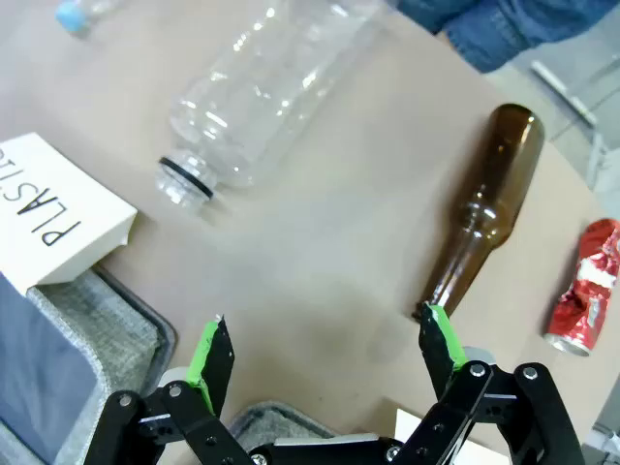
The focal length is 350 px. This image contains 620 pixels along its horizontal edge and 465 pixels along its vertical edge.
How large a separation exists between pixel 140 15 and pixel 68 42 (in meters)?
0.080

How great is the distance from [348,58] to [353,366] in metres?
0.251

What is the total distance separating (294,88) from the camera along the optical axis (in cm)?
26.6

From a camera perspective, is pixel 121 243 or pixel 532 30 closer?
pixel 121 243

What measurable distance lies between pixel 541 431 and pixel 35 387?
0.330 metres

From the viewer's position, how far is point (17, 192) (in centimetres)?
16.3

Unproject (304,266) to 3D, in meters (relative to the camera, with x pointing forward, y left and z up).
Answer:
(0.254, 0.004, -0.019)

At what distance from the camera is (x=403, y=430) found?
20.7cm

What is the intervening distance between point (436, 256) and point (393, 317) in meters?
0.059

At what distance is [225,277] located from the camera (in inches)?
9.69

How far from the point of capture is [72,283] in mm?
182

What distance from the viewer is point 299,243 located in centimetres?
25.5

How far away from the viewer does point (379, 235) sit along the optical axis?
26.3 centimetres

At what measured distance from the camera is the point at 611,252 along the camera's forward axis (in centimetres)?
24.4

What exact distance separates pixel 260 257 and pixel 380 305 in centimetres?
9.6

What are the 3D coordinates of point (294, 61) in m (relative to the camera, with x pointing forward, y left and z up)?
(0.269, 0.013, 0.149)

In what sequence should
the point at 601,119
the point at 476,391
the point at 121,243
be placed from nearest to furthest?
the point at 476,391 → the point at 121,243 → the point at 601,119

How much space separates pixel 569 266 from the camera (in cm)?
28.6

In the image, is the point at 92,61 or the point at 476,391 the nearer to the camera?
the point at 476,391

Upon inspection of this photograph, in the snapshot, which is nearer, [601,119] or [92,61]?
[92,61]

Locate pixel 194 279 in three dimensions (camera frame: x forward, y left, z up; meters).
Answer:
(0.243, 0.083, -0.028)

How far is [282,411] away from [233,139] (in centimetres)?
20.6

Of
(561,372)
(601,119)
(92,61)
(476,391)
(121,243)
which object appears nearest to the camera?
(476,391)
